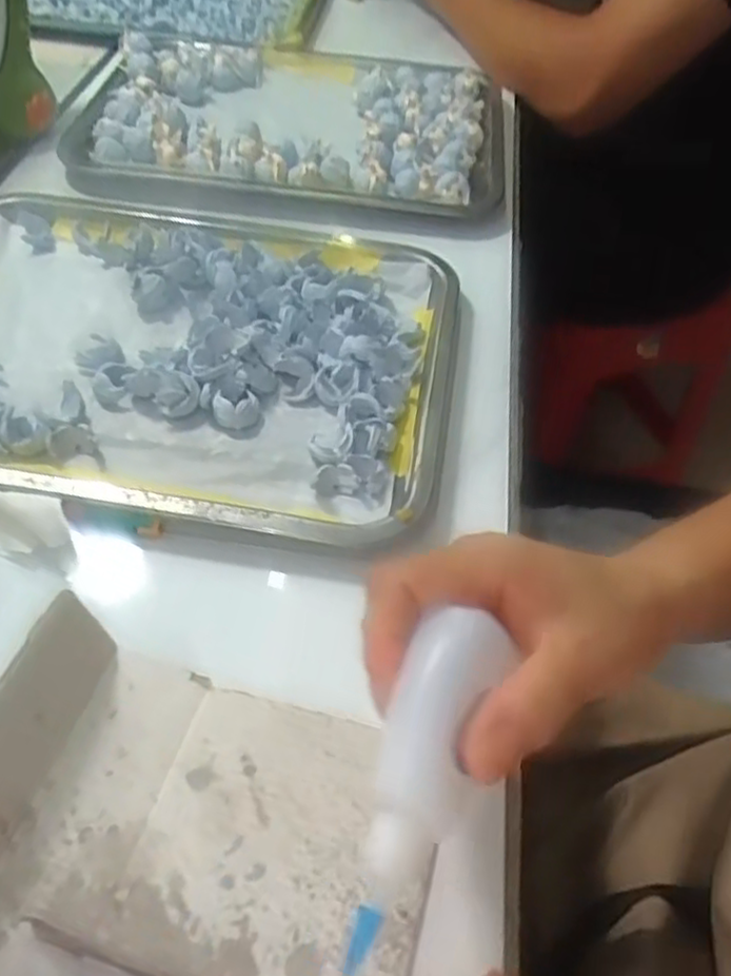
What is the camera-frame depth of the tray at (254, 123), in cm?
65.4
